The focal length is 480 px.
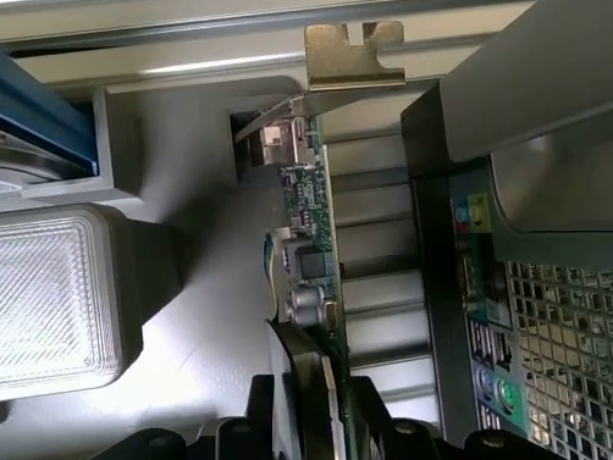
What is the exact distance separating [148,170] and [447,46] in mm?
151

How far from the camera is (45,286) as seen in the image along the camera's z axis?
2.68 inches

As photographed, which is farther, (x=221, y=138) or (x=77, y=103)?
(x=221, y=138)

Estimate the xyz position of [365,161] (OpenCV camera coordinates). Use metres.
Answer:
(0.027, -0.032, 0.222)

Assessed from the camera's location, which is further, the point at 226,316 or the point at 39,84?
the point at 226,316

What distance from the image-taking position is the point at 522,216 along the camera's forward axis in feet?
0.53

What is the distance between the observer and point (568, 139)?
6.10 inches

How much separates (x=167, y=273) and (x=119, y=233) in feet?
0.35

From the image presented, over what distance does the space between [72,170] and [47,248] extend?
0.366 ft

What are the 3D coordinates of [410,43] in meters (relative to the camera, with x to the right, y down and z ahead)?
(0.049, -0.089, 0.227)

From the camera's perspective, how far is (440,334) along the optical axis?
21.0 cm

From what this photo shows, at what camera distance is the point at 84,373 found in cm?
7.0

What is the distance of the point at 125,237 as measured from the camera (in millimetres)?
79

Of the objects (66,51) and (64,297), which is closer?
(64,297)

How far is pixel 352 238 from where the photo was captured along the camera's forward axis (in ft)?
0.73

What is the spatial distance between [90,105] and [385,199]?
0.13m

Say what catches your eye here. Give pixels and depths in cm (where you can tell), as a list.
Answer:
- translucent white block (21, 298): 6.8 cm
- grey holder (175, 159): 20.7 cm
- gpu (309, 267)

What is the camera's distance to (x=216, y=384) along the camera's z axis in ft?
0.69
